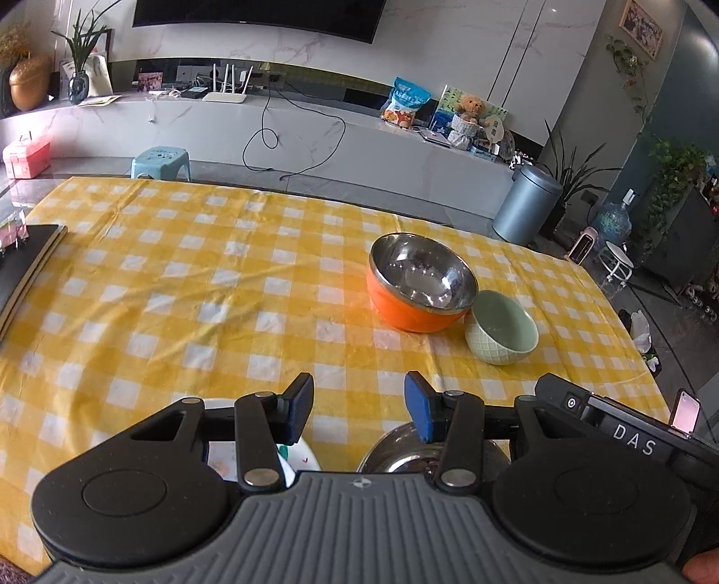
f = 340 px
From where the picture was taken, the yellow-checked tablecloth @ 189,288 is about 0.335 m away.
The distance from the camera to the white decorated plate @ 295,454 is 0.229 m.
From where the picture was taken, the spot at 321,141 is about 1.370 m away.
The distance from the camera to the pale green ceramic bowl @ 502,327 is 0.396 m.
